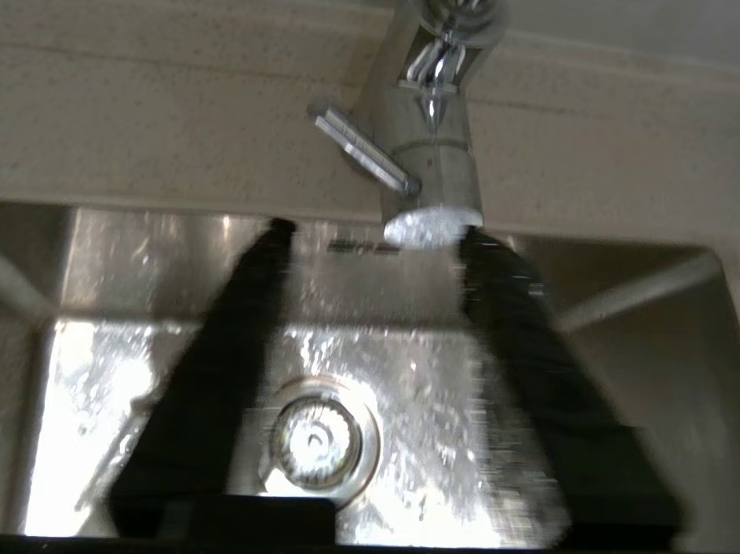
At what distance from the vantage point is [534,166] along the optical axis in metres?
0.33

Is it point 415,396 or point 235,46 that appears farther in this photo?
point 415,396

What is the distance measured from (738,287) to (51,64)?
0.43 meters

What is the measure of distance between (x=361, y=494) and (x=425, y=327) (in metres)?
0.16

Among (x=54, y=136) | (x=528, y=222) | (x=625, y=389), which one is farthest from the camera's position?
(x=625, y=389)

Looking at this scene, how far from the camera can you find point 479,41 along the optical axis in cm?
21.6

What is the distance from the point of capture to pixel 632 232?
343 mm

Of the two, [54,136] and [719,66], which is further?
[719,66]

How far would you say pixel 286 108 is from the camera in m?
0.29

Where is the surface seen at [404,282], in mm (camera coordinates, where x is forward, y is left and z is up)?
(388, -25, -4)

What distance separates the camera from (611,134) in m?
0.35

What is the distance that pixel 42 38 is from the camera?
25.1 centimetres

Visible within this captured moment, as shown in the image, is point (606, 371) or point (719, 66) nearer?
point (719, 66)

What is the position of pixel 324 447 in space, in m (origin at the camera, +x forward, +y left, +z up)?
(0.443, 0.040, -0.149)

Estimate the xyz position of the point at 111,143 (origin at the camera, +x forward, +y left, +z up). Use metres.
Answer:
(0.258, 0.135, 0.070)

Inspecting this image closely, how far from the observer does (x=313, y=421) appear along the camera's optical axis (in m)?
0.45

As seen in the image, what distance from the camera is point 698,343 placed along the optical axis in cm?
37.8

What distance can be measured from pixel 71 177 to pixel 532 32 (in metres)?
0.26

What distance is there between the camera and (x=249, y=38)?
272mm

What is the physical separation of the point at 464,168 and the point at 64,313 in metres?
0.33

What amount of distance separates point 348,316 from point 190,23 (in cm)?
26.3

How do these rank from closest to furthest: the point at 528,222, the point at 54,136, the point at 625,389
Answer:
1. the point at 54,136
2. the point at 528,222
3. the point at 625,389

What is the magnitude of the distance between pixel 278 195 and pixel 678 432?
331mm
